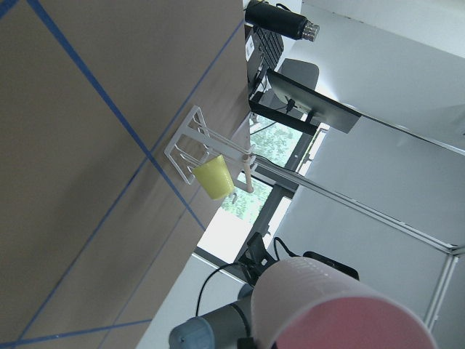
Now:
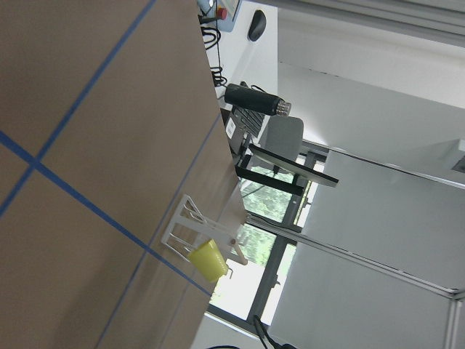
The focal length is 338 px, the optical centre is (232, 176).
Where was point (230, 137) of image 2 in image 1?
[247, 58]
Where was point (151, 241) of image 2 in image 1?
[154, 148]
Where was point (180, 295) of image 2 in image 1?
[177, 220]
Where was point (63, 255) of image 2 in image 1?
[56, 130]
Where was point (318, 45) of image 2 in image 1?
out of view
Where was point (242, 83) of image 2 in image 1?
[265, 0]
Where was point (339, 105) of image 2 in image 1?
[358, 56]
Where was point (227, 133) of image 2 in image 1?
[246, 51]
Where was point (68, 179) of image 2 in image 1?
[66, 29]
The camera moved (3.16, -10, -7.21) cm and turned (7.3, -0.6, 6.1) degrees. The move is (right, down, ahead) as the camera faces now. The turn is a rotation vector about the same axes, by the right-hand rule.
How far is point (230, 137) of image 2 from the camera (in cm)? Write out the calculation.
Match in image 1: (247, 58)
Lens distortion: small
Corrected for the turn = (247, 58) rotated by (-7.3, 0.6, -6.1) degrees = (240, 103)
Disparity in y = 103 - 137 = -34 px
Pixels from centre = 103 - 176 = -73 px
Depth = (focal length * move down - pixels from centre * move ahead) / disparity = (338 * (-10) - (-73) * (-7.21)) / (-34) = (-3380 - 526.33) / (-34) = -3906.33 / (-34) = 114.9 cm
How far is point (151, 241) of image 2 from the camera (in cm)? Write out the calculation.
Match in image 1: (154, 148)
Lens distortion: small
Corrected for the turn = (154, 148) rotated by (-7.3, 0.6, -6.1) degrees = (158, 199)
Disparity in y = 199 - 241 = -42 px
Pixels from centre = 199 - 176 = 23 px
Depth = (focal length * move down - pixels from centre * move ahead) / disparity = (338 * (-10) - 23 * (-7.21)) / (-42) = (-3380 - (-165.83)) / (-42) = -3214.17 / (-42) = 76.5 cm
